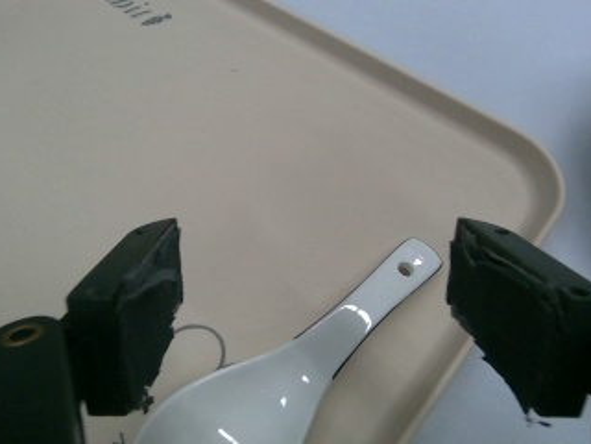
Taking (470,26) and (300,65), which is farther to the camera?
(470,26)

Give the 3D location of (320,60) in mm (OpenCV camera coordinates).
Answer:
(14, -94, 235)

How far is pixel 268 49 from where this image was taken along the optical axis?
9.48 inches

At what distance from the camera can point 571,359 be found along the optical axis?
6.9 centimetres

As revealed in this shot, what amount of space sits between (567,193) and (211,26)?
0.727 ft

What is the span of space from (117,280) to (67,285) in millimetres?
117

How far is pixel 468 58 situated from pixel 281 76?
112 millimetres

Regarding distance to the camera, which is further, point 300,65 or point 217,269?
point 300,65

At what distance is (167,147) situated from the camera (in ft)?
0.671

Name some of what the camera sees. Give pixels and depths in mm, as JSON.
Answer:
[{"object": "spoon", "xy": [307, 369], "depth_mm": 144}, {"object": "tray", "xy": [279, 139], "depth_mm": 206}]

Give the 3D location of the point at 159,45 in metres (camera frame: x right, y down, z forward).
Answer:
(-0.085, -0.110, 0.246)

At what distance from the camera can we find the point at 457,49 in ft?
0.805

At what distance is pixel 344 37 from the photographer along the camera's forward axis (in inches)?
9.86

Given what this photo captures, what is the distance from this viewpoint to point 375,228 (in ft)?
0.586

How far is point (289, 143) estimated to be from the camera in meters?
0.204

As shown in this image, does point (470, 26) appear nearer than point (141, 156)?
No

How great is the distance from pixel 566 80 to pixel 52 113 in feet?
0.951

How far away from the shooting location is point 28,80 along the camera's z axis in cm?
23.3
